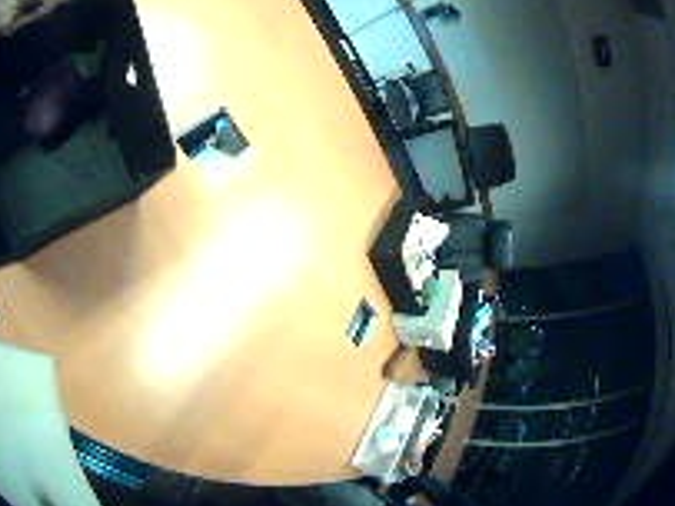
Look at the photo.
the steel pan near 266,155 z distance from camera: No steel pan in view.
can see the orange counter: Yes.
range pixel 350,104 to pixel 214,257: 83 centimeters.
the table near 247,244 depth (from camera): 58 centimeters.
